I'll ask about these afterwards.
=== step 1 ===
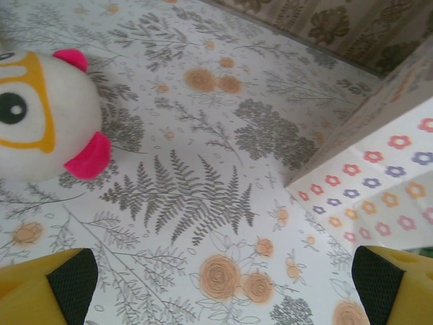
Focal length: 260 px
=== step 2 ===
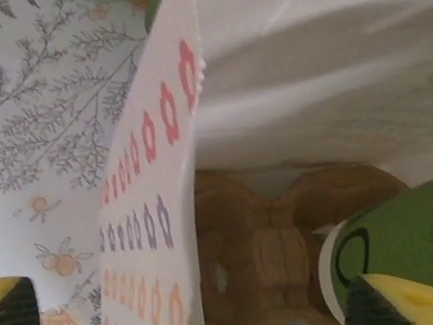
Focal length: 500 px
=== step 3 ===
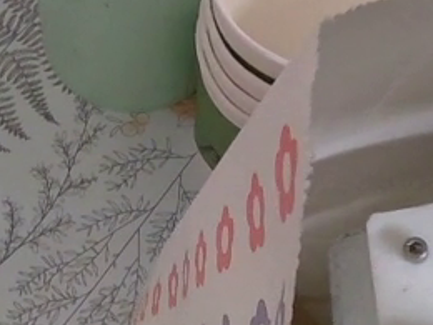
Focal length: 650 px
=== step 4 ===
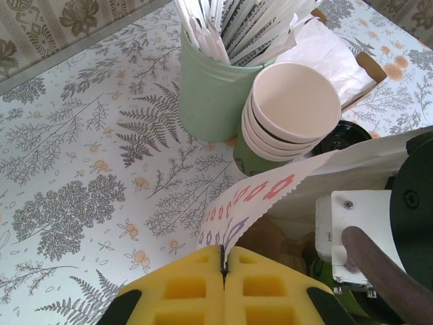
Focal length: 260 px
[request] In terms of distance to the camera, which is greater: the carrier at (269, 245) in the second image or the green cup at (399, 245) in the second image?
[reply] The carrier, it's more distant.
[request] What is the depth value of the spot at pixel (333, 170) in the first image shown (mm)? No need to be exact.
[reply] Looks like 245 mm.
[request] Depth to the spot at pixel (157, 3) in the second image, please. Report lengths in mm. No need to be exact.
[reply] Maybe 290 mm.
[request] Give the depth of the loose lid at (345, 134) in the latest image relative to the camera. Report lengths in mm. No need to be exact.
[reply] I'd estimate 408 mm.
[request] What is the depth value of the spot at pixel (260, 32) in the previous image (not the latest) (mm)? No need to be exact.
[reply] Maybe 313 mm.
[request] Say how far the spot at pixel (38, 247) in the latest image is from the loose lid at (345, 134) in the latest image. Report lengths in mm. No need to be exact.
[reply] approx 444 mm
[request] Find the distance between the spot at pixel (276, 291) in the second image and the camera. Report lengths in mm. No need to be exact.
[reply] I'd say 292 mm.
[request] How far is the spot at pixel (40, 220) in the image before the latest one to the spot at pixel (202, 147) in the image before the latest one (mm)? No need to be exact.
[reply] That's roughly 95 mm.
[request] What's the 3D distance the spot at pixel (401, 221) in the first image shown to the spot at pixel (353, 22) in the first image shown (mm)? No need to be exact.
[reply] Best guess: 351 mm.
